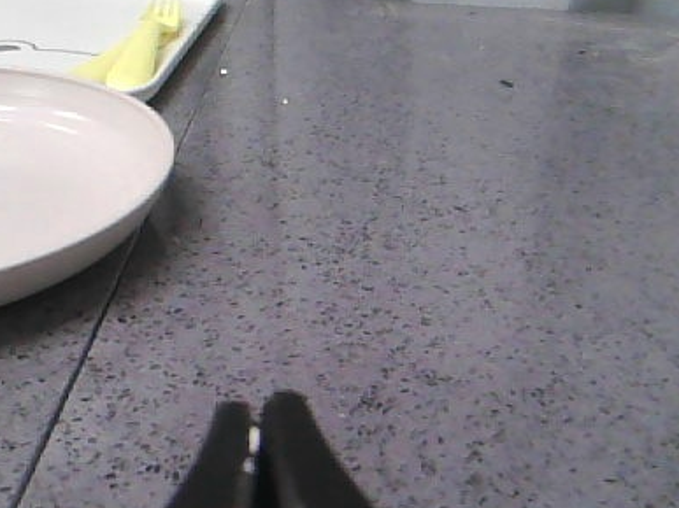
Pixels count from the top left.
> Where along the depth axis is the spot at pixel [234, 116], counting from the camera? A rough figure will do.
about 42 centimeters
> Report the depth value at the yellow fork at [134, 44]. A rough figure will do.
about 46 centimeters
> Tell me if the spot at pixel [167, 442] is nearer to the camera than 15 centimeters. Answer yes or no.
no
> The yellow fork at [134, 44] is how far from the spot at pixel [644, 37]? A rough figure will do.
about 35 centimeters
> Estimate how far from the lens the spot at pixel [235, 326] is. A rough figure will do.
about 26 centimeters
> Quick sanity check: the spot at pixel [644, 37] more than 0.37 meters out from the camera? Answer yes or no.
yes
